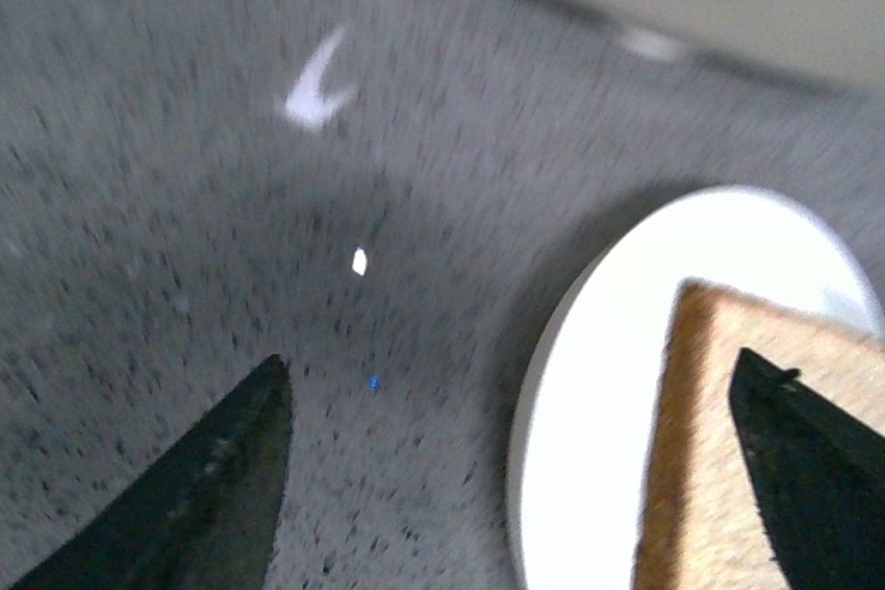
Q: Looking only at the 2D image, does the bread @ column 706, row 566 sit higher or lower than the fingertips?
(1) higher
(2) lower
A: (2)
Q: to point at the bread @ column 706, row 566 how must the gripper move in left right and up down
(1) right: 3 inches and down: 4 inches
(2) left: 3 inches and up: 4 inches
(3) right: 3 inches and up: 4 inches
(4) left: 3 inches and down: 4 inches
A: (1)
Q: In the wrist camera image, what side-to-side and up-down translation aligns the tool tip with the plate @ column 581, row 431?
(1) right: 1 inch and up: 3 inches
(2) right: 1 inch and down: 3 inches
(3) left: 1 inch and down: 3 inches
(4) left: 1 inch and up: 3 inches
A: (2)
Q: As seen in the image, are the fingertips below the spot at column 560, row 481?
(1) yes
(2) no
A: (2)
